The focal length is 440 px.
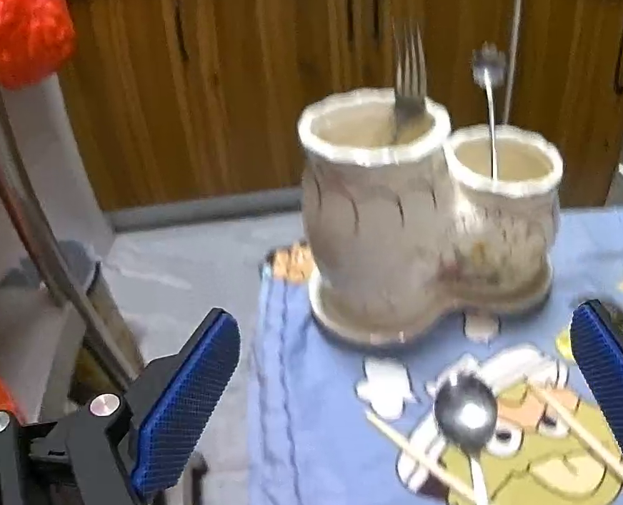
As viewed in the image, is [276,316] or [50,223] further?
[50,223]

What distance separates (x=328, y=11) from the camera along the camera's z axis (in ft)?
2.96

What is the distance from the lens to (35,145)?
2.835 ft

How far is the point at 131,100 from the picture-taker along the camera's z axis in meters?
1.01

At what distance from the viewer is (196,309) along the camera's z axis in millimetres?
1048

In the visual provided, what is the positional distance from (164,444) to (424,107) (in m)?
0.22

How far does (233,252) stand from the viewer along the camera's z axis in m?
1.19

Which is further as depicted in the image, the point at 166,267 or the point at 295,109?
the point at 166,267

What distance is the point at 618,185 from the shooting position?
25.43 inches

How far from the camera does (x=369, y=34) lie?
94.4cm

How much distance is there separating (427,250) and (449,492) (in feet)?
0.47

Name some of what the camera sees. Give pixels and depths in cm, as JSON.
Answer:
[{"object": "thin flower-topped utensil", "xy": [489, 68], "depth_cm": 27.3}, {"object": "silver fork", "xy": [410, 84], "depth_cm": 24.6}, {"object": "silver spoon", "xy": [467, 414], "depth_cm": 24.3}, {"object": "cream two-cup ceramic holder", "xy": [427, 219], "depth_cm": 23.1}]

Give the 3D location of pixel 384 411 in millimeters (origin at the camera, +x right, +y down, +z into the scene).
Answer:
(42, 102, 266)

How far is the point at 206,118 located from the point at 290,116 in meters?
0.22

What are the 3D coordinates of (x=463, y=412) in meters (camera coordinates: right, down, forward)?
(0.087, 0.100, 0.245)

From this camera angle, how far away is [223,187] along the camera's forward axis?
1.20 meters

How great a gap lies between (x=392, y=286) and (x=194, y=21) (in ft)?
2.96

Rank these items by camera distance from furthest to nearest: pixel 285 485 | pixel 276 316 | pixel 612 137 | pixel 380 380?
pixel 612 137
pixel 276 316
pixel 380 380
pixel 285 485
